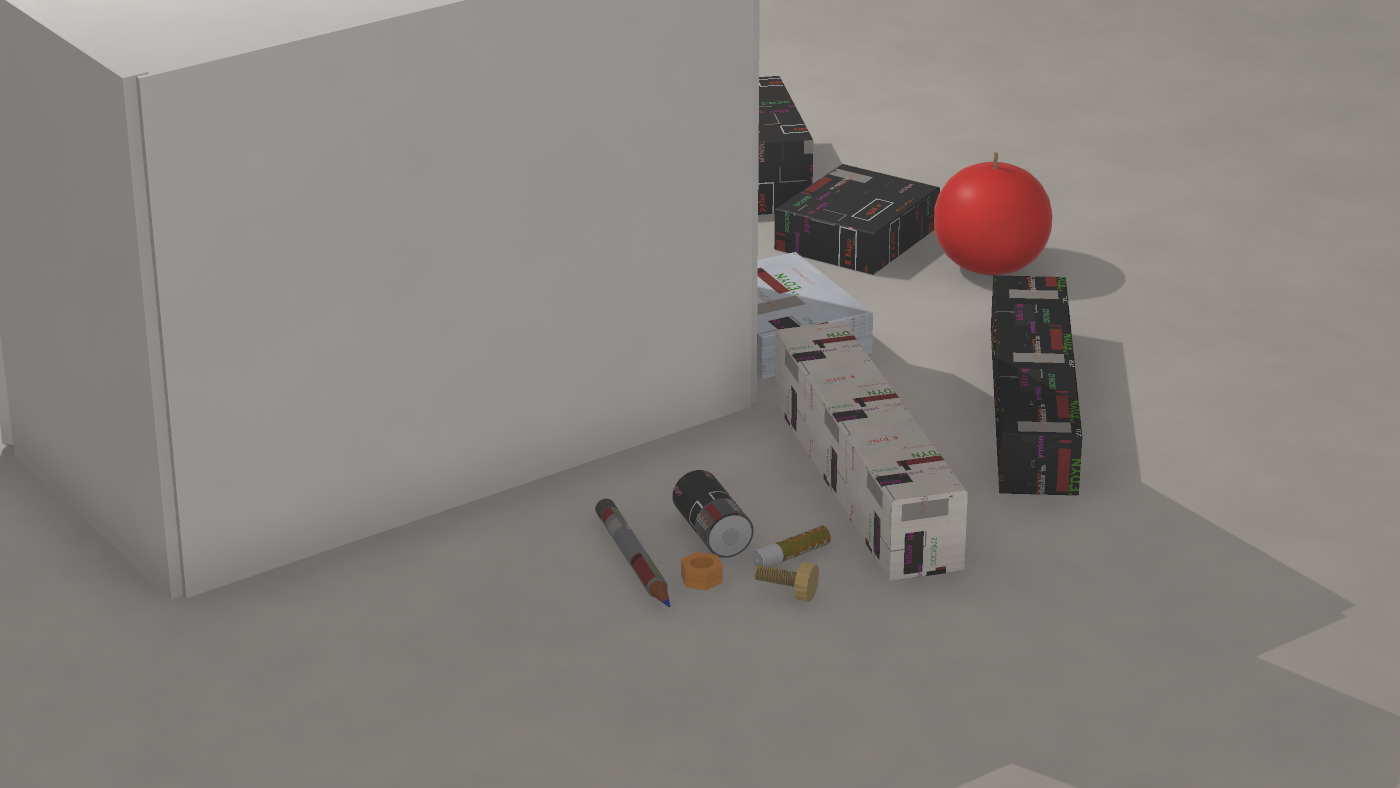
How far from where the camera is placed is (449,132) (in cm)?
155.1

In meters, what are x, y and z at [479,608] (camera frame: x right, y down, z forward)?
(-0.111, 0.108, 1.555)

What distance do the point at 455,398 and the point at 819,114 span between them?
0.587 metres

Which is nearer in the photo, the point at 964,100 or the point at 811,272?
the point at 811,272

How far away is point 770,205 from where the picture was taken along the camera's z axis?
6.494ft

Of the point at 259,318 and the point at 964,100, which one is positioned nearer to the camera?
the point at 259,318

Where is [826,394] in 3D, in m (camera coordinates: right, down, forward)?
(0.068, 0.000, 1.659)

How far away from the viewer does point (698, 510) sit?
1.601 meters

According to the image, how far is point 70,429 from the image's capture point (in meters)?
1.615

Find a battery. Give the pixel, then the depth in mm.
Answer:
(791, 547), 1592 mm

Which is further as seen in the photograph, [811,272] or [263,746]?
[811,272]

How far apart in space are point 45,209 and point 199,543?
7.29 inches

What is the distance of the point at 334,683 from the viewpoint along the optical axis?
4.901 ft

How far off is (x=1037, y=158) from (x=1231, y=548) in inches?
20.33

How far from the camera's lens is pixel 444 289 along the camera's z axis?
158.7cm

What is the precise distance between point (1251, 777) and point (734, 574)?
29.8 cm

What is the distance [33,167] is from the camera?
61.29 inches

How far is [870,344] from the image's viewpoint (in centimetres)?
180.1
